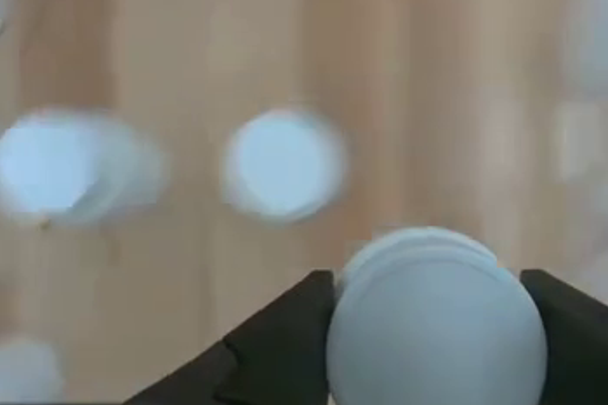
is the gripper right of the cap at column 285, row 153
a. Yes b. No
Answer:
a. Yes
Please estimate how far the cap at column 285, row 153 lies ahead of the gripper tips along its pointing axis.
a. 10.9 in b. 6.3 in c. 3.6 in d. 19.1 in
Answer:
c. 3.6 in
